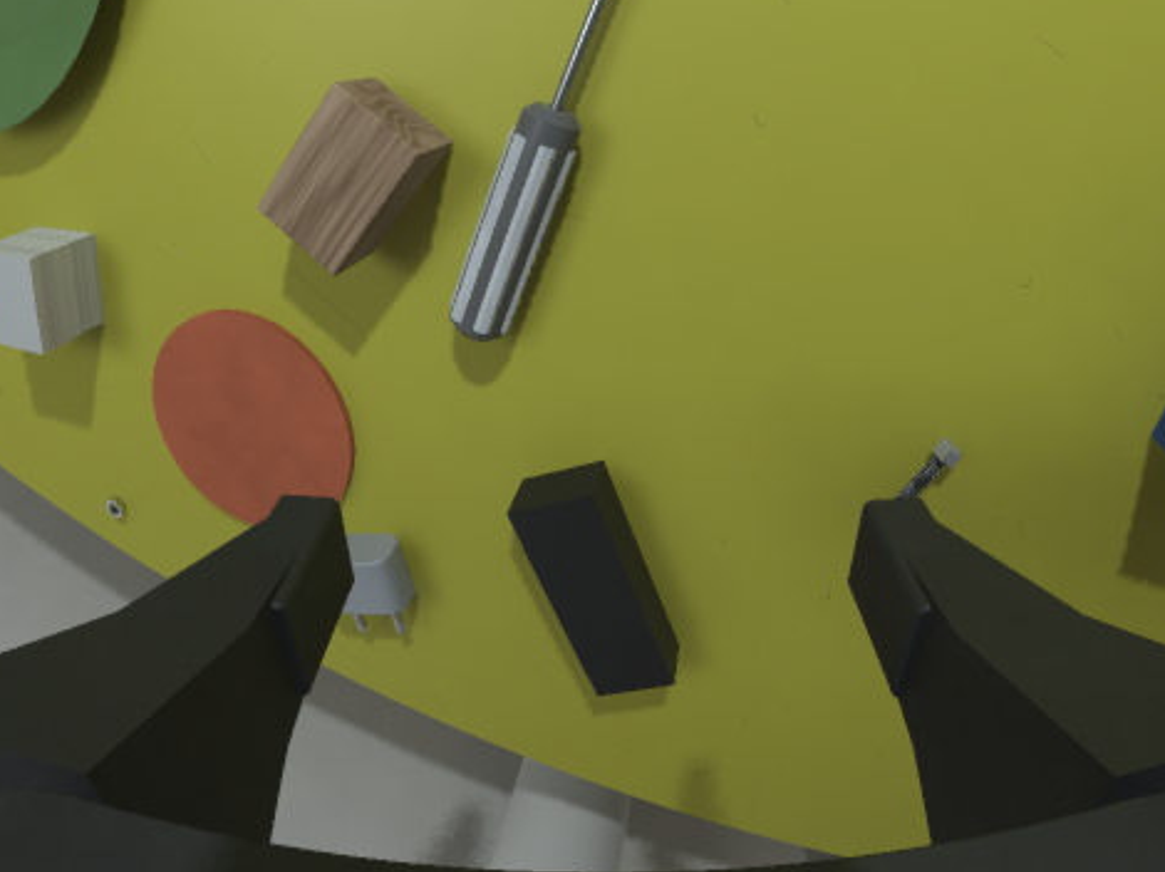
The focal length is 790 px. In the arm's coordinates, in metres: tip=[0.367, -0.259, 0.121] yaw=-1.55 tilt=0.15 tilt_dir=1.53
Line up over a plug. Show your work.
Plug: at (378, 578)
Where the gripper would land: (671, 277)
Error right in the image ≈ -0.107 m
Error up in the image ≈ -0.119 m
Image right, in the arm's axes = (cos(yaw), sin(yaw)) = (cos(-1.55), sin(-1.55)) = (0.021, -1.000)
Image up, in the arm's axes = (-sin(yaw), cos(yaw)) = (1.000, 0.021)
Move = error right × image right + error up × image up = -0.107 × (0.021, -1.000) + (-0.119) × (1.000, 0.021) = (-0.121, 0.105) m
Target = tip + move = (0.367, -0.259) + (-0.121, 0.105) = (0.246, -0.154) m
Distance to move = √((-0.121)² + 0.105²) = 0.160 m
Lined up before the move (within 0.02 m)? 0.160 ≥ 0.02, so no
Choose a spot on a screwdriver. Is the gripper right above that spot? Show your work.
Screwdriver: at (526, 189)
Where the gripper would land: (671, 277)
Error right in the image ≈ -0.042 m
Error up in the image ≈ 0.031 m
Image right, in the arm's axes = (cos(yaw), sin(yaw)) = (cos(-1.55), sin(-1.55)) = (0.021, -1.000)
Image up, in the arm's axes = (-sin(yaw), cos(yaw)) = (1.000, 0.021)
Move = error right × image right + error up × image up = -0.042 × (0.021, -1.000) + 0.031 × (1.000, 0.021) = (0.030, 0.043) m
Target = tip + move = (0.367, -0.259) + (0.030, 0.043) = (0.397, -0.216) m
Distance to move = √(0.030² + 0.043²) = 0.052 m
Lined up (within 0.02 m)? 0.052 ≥ 0.02, so no
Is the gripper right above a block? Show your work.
Block: at (353, 172)
Where the gripper would land: (671, 277)
Error right in the image ≈ -0.093 m
Error up in the image ≈ 0.038 m
Image right, in the arm's axes = (cos(yaw), sin(yaw)) = (cos(-1.55), sin(-1.55)) = (0.021, -1.000)
Image up, in the arm's axes = (-sin(yaw), cos(yaw)) = (1.000, 0.021)
Move = error right × image right + error up × image up = -0.093 × (0.021, -1.000) + 0.038 × (1.000, 0.021) = (0.036, 0.094) m
Target = tip + move = (0.367, -0.259) + (0.036, 0.094) = (0.403, -0.165) m
Distance to move = √(0.036² + 0.094²) = 0.101 m
Lined up (within 0.02 m)? 0.101 ≥ 0.02, so no
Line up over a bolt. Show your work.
Bolt: at (940, 459)
Where the gripper would land: (671, 277)
Error right in the image ≈ 0.096 m
Error up in the image ≈ -0.055 m
Image right, in the arm's axes = (cos(yaw), sin(yaw)) = (cos(-1.55), sin(-1.55)) = (0.021, -1.000)
Image up, in the arm's axes = (-sin(yaw), cos(yaw)) = (1.000, 0.021)
Move = error right × image right + error up × image up = 0.096 × (0.021, -1.000) + (-0.055) × (1.000, 0.021) = (-0.053, -0.097) m
Target = tip + move = (0.367, -0.259) + (-0.053, -0.097) = (0.314, -0.356) m
Distance to move = √((-0.053)² + (-0.097)²) = 0.111 m
Lined up before the move (within 0.02 m)? 0.111 ≥ 0.02, so no
